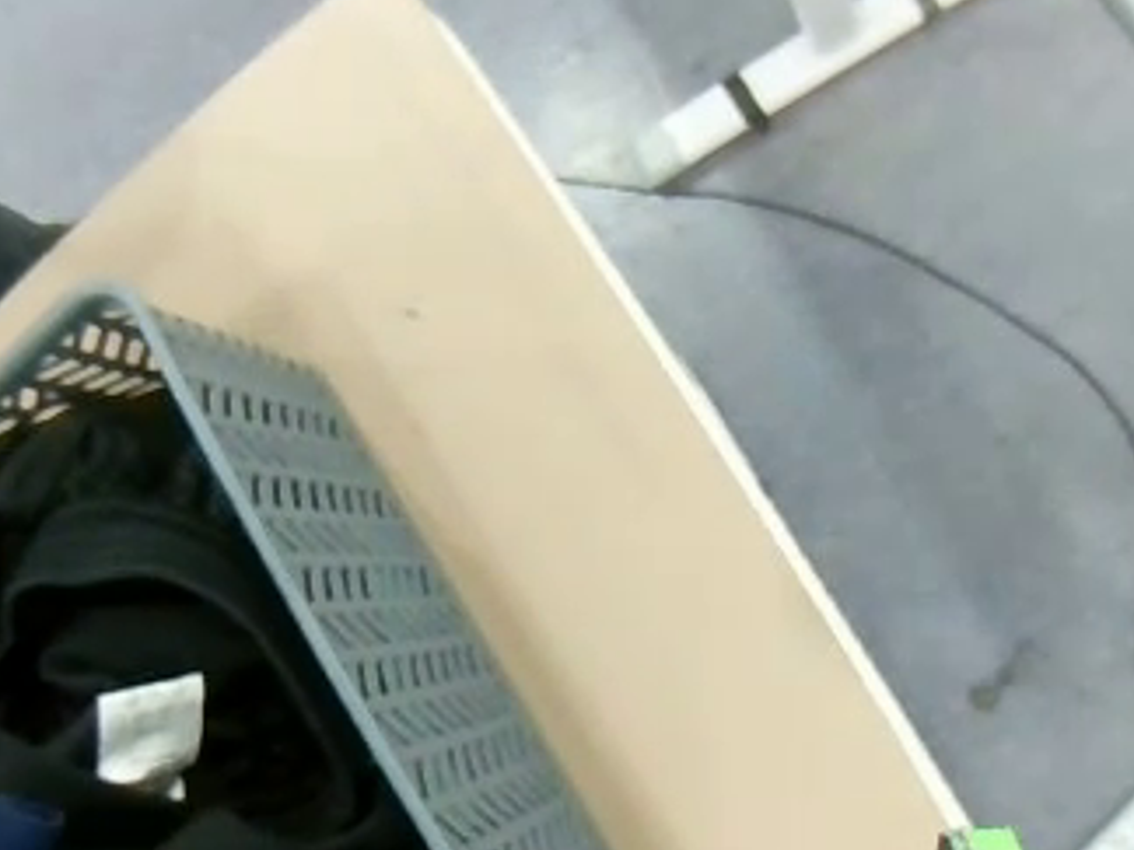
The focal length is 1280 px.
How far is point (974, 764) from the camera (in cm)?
126.9
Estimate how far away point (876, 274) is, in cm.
128.1
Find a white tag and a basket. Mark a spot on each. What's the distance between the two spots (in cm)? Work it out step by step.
White tag: pixel (148, 722), depth ~ 36.5 cm
Basket: pixel (481, 785), depth ~ 39.7 cm
Offset in the image plane ~ 10.0 cm
Depth offset = 39.7 - 36.5 = 3.2 cm
Distance = sqrt(offset in the image plane**2 + depth offset**2) = sqrt(10.0**2 + 3.2**2) = 10.5 cm
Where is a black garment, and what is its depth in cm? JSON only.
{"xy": [92, 571], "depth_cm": 35.6}
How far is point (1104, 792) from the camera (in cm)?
122.8
